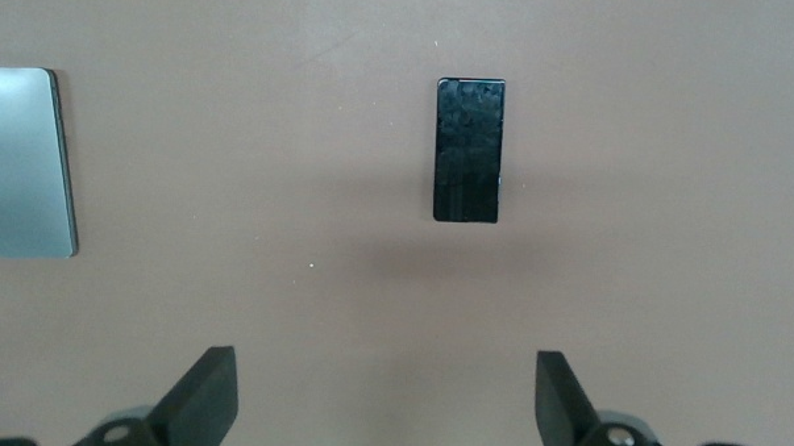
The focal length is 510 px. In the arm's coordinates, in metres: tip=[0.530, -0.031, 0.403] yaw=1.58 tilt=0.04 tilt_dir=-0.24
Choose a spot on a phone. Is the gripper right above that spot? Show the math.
Phone: pixel (469, 103)
Where the gripper would land: (415, 172)
Error right in the image ≈ 0.060 m
Error up in the image ≈ 0.075 m
Image right, in the arm's axes = (cos(yaw), sin(yaw)) = (cos(1.58), sin(1.58)) = (-0.009, 1.000)
Image up, in the arm's axes = (-sin(yaw), cos(yaw)) = (-1.000, -0.009)
Move = error right · image right + error up · image up = 0.060 · (-0.009, 1.000) + 0.075 · (-1.000, -0.009) = (-0.076, 0.059) m
New position = tip + move = (0.530, -0.031) + (-0.076, 0.059) = (0.454, 0.028) m
Length of the move = √((-0.076)² + 0.059²) = 0.096 m
Lined up (within 0.02 m)? 0.096 ≥ 0.02, so no
